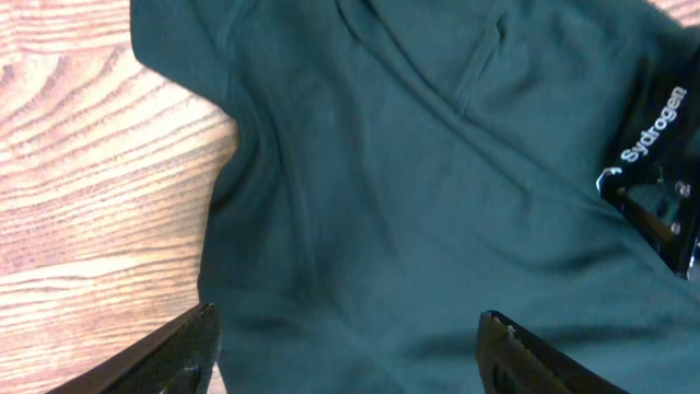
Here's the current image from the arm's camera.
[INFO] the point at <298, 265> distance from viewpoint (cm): 24.4
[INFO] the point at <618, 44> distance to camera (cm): 23.7
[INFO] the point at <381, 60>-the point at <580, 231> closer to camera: point at <381, 60>
